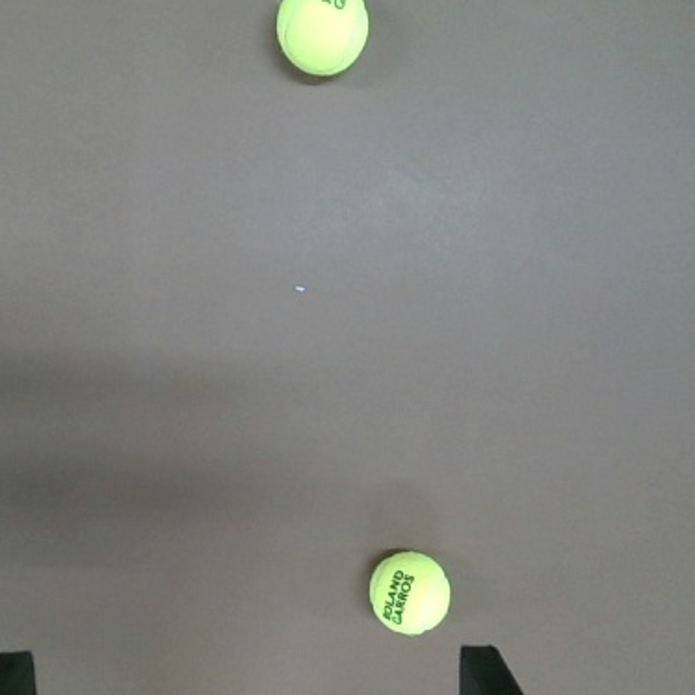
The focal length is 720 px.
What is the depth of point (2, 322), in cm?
60.3
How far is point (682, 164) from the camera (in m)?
0.591
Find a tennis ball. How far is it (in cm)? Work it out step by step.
Position in the image: (322, 23)
Edge pixels: (277, 24), (367, 24)
Span in the image = 367 - 277 = 90 px
Physical span ≈ 6.5 cm
Distance = focal length · physical span / span in the image = 720 · 6.5 / 90 = 52.0 cm
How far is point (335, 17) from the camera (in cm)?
51.1
